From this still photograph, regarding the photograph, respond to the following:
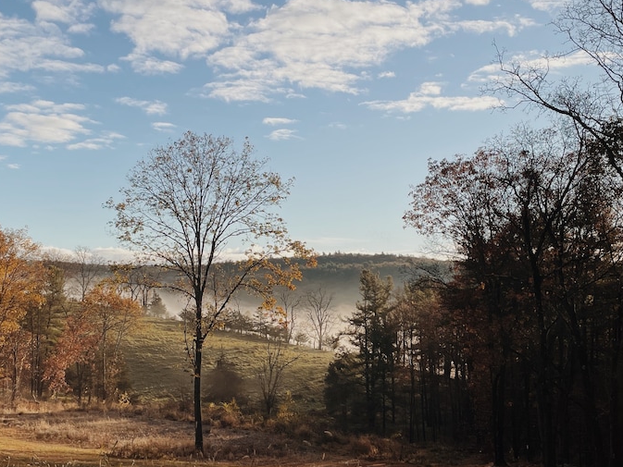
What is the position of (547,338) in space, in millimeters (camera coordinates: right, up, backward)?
(9219, -4187, -23481)

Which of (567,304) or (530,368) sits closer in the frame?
(567,304)

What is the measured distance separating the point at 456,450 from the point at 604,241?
764 inches

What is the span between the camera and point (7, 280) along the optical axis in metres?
34.4

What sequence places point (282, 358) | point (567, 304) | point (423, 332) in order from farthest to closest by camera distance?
1. point (282, 358)
2. point (423, 332)
3. point (567, 304)

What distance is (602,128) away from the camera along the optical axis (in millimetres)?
17878

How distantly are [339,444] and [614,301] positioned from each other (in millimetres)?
17821

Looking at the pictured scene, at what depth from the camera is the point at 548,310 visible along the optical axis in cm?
2506

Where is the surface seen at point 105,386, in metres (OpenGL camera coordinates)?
(-17.58, -13.11, -49.21)

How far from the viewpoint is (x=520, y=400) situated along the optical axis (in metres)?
32.6

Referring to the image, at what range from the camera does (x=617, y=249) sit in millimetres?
24415

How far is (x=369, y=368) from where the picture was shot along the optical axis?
48177mm

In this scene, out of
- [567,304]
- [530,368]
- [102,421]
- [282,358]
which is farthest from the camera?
[282,358]

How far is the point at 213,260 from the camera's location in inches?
1013

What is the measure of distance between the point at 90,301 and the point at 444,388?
28.6 m

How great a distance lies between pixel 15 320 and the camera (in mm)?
35478

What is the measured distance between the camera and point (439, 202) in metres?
27.9

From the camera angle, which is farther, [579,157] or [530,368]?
[530,368]

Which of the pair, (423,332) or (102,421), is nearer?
(102,421)

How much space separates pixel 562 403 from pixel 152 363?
45.8 metres

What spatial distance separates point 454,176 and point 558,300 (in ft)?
24.6

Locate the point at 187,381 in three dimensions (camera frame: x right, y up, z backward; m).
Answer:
(-12.69, -15.19, -59.18)

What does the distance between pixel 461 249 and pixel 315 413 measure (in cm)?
2627
